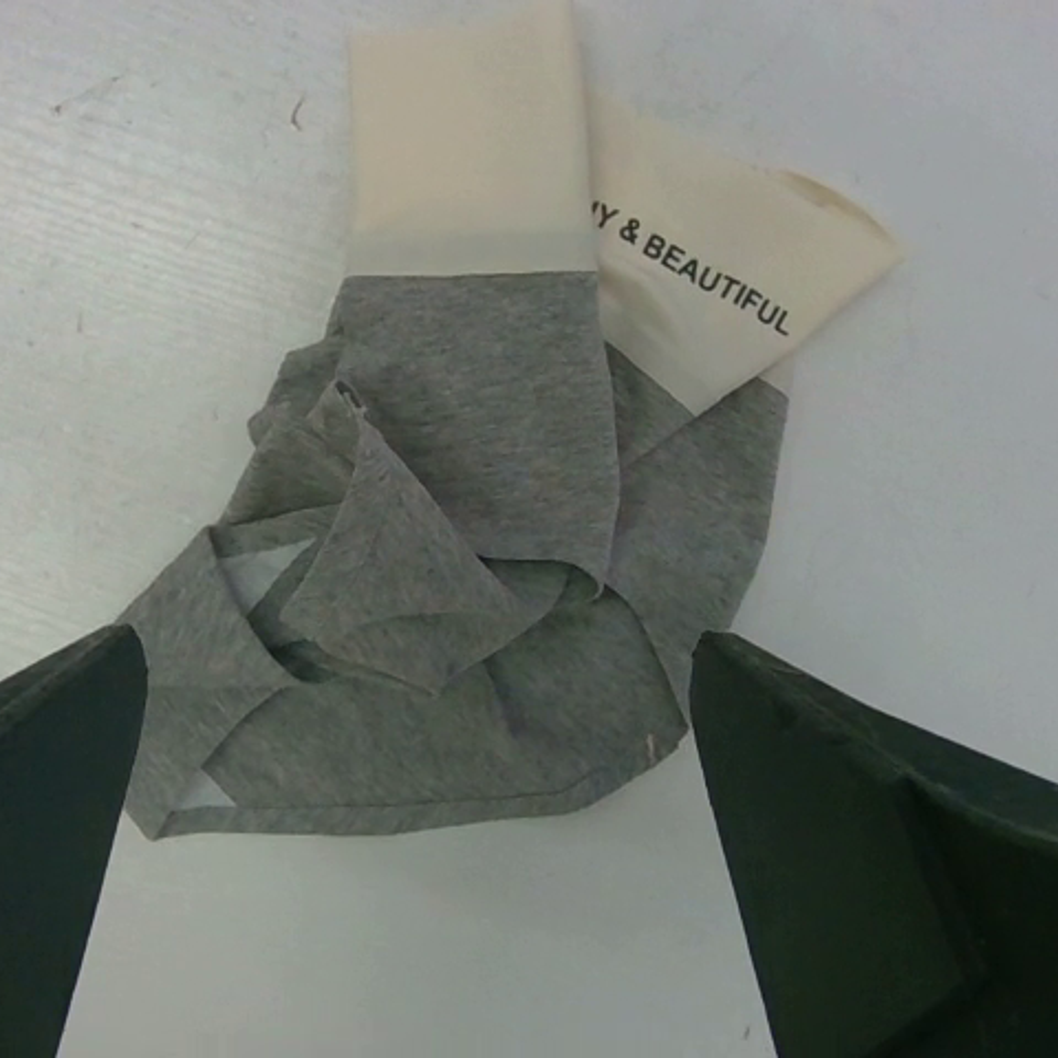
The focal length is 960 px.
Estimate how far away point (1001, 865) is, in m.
0.07
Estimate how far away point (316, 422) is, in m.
0.24
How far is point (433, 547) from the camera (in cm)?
23.2
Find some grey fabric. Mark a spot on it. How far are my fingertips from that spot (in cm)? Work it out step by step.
Where the fingertips would meet: at (414, 645), depth ~ 14.9 cm
Grey fabric: at (457, 583), depth ~ 23.8 cm
Forward = object depth - fingertip depth = 23.8 - 14.9 = 8.9 cm
Right of the fingertips ~ 0.9 cm
Down from the fingertips ~ -0.5 cm
Total distance = sqrt(forward**2 + right**2 + down**2) = sqrt(8.9**2 + 0.9**2 + (-0.5)**2) = 9.0 cm
